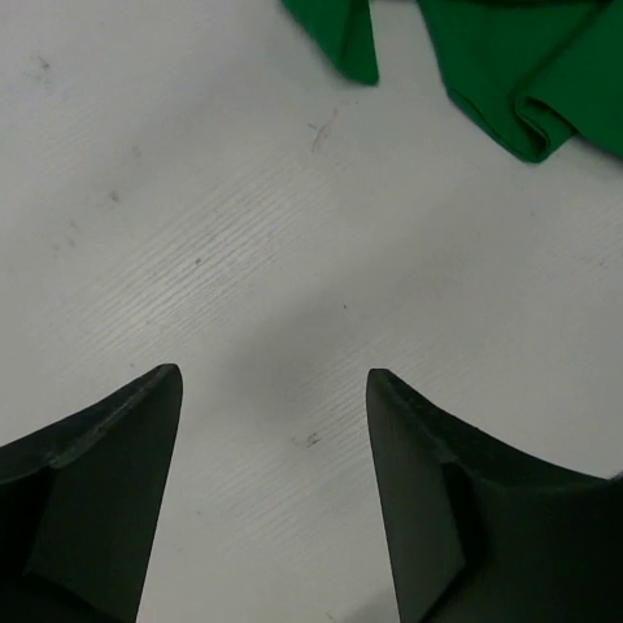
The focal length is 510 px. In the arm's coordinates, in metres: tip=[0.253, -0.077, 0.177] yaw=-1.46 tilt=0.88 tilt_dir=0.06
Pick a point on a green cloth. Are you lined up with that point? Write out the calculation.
Green cloth: at (615, 72)
Spot straight below the gripper: (270, 346)
Offset right in the picture ≈ 0.200 m
Offset up in the picture ≈ 0.160 m
Picture right, in the arm's axes = (cos(yaw), sin(yaw)) = (cos(-1.46), sin(-1.46)) = (0.111, -0.994)
Picture up, in the arm's axes = (-sin(yaw), cos(yaw)) = (0.994, 0.111)
Move = offset right * picture right + offset up * picture up = 0.200 * (0.111, -0.994) + 0.160 * (0.994, 0.111) = (0.181, -0.181) m
New position = tip + move = (0.253, -0.077) + (0.181, -0.181) = (0.434, -0.258) m
Distance to move = sqrt(0.181^2 + (-0.181)^2) = 0.256 m
Lined up (within 0.02 m)? 0.256 >= 0.02, so no
